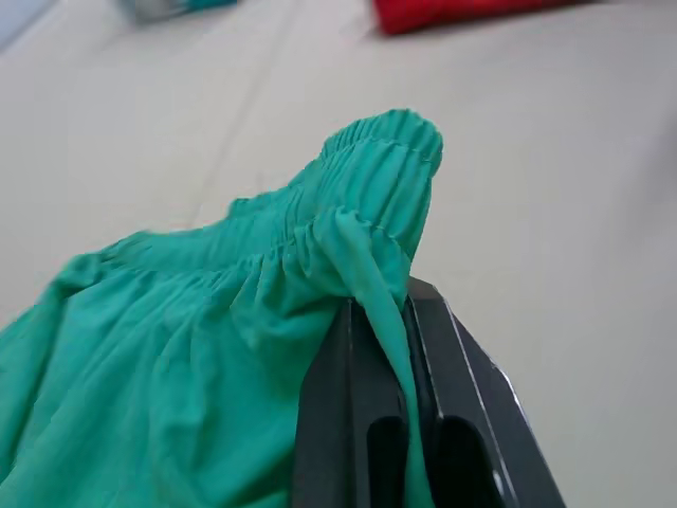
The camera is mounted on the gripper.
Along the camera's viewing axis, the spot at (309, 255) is 8.6 cm out.
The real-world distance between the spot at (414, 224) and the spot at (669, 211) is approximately 18.4 cm.
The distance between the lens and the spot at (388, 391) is 6.0 cm.
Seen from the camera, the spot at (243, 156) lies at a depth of 32.1 cm.
